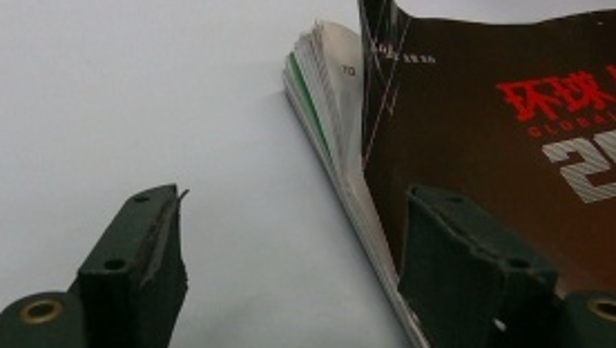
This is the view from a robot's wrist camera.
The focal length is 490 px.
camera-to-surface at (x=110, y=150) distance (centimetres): 15.1
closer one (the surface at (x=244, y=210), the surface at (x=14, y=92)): surface at (x=244, y=210)
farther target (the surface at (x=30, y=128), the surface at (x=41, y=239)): surface at (x=30, y=128)
